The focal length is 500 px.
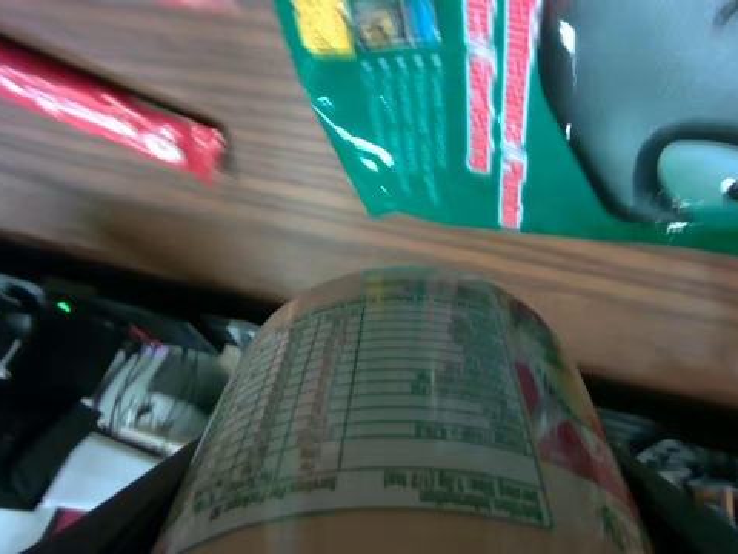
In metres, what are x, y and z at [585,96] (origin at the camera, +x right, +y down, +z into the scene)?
(0.053, -0.044, 0.118)

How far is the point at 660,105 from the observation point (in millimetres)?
114

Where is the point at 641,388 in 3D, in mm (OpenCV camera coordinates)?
(159, 65, 279)

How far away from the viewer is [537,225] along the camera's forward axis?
162 mm

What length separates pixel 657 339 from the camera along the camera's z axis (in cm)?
22.8

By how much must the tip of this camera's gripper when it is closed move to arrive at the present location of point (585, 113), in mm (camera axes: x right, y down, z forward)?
(48, -76, 26)

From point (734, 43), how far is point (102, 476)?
1.469ft

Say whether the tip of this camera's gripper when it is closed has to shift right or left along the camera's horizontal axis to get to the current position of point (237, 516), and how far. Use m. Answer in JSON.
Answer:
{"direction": "left", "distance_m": 0.022}

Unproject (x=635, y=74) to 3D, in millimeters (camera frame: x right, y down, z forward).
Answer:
(61, -47, 110)

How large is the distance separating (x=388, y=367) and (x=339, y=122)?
99mm

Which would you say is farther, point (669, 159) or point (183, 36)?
point (183, 36)

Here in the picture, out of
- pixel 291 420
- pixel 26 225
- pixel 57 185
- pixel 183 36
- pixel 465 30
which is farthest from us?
pixel 26 225

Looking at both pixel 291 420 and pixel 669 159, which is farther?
pixel 669 159

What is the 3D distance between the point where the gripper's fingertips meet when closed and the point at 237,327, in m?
0.266

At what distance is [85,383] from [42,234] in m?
0.109

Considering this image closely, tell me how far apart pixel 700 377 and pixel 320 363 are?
251mm

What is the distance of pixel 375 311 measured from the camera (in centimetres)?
8.3

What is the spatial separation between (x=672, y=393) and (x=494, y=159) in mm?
213

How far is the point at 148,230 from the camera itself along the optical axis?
299 millimetres

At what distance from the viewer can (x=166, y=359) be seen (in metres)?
0.393

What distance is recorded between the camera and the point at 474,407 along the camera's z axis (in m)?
0.068

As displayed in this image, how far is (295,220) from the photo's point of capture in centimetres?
23.8

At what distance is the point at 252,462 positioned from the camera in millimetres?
67

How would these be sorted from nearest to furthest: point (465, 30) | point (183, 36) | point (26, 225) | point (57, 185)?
point (465, 30), point (183, 36), point (57, 185), point (26, 225)

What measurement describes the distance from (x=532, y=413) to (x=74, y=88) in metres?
0.203

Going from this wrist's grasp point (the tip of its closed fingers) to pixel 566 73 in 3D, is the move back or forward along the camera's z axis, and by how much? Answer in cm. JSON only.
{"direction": "forward", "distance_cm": 2.0}

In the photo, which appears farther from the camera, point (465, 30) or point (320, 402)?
point (465, 30)
